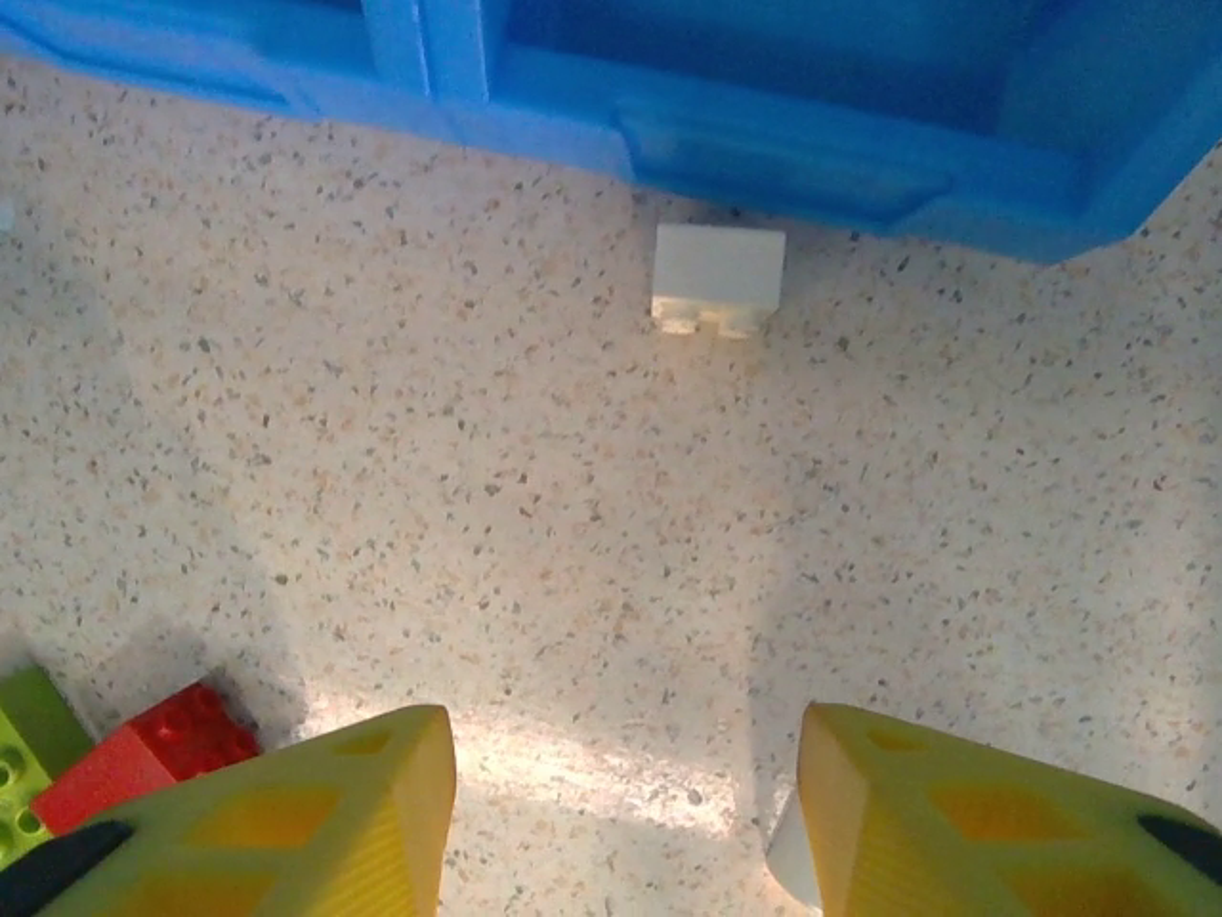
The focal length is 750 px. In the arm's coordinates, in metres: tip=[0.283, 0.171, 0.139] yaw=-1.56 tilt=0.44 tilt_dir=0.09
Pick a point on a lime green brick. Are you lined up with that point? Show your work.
Lime green brick: at (44, 740)
Where the gripper would land: (639, 575)
Offset right in the picture ≈ -0.177 m
Offset up in the picture ≈ -0.048 m
Picture right, in the arm's axes = (cos(yaw), sin(yaw)) = (cos(-1.56), sin(-1.56)) = (0.011, -1.000)
Picture up, in the arm's axes = (-sin(yaw), cos(yaw)) = (1.000, 0.011)
Move = offset right · picture right + offset up · picture up = -0.177 · (0.011, -1.000) + (-0.048) · (1.000, 0.011) = (-0.050, 0.176) m
Target = tip + move = (0.283, 0.171) + (-0.050, 0.176) = (0.233, 0.347) m
Length of the move = √((-0.050)² + 0.176²) = 0.183 m
Lined up (within 0.02 m)? 0.183 ≥ 0.02, so no
